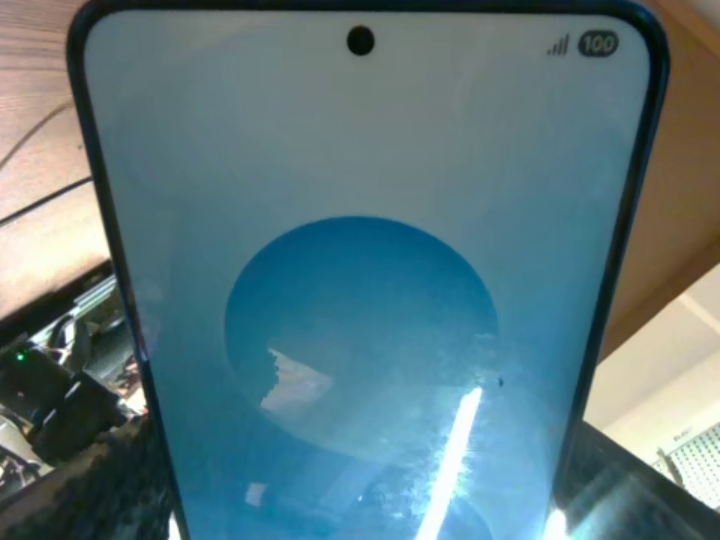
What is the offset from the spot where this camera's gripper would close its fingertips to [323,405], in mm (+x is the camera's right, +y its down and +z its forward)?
(-9, -11, -13)

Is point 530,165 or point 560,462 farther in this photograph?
point 560,462

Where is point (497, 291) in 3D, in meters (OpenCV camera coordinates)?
(0.021, 0.003, 0.072)

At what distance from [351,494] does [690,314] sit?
275.2cm

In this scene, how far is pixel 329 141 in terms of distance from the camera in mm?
65

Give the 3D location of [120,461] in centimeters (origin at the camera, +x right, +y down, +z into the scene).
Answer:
(-3.5, 2.8, 7.2)

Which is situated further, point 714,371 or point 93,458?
point 714,371

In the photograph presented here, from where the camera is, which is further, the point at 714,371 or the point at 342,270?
the point at 714,371

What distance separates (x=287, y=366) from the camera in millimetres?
79

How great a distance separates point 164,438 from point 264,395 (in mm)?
20

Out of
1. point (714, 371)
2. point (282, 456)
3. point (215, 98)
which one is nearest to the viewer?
point (215, 98)

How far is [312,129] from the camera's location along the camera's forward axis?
6.4 cm

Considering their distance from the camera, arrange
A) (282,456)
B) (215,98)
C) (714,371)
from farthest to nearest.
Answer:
(714,371) → (282,456) → (215,98)

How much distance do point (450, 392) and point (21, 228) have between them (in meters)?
0.470

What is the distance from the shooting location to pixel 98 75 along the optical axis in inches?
2.46

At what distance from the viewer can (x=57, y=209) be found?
1.516 ft

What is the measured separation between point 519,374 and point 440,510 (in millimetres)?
34

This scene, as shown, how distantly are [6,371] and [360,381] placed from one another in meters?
0.571

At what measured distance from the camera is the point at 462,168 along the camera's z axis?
0.214ft

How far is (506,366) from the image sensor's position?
0.077m

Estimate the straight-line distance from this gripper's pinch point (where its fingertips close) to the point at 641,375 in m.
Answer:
2.953

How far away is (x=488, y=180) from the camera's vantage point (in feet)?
0.215

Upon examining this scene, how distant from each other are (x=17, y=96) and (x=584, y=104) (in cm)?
37.3

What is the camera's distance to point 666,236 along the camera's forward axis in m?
0.821

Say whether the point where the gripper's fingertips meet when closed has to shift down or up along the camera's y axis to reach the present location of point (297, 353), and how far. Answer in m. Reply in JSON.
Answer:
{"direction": "up", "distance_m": 0.021}

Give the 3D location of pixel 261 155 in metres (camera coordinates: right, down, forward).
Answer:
(-0.013, -0.015, 0.066)

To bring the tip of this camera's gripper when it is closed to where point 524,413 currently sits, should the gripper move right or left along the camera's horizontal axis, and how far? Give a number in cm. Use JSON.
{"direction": "right", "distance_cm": 2.5}
